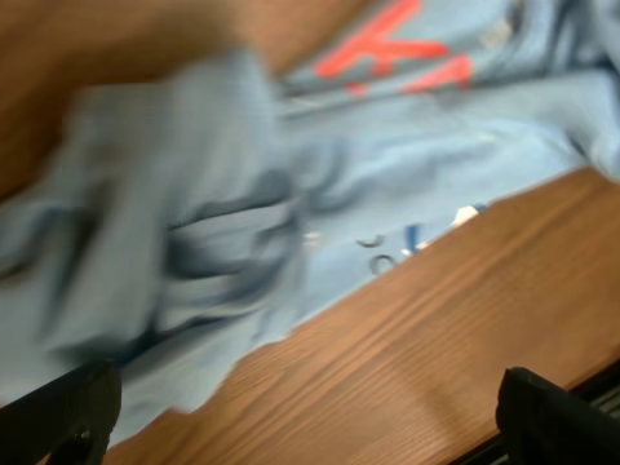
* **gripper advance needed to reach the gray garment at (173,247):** 92 millimeters.
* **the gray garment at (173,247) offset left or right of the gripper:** Left by 60 millimeters.
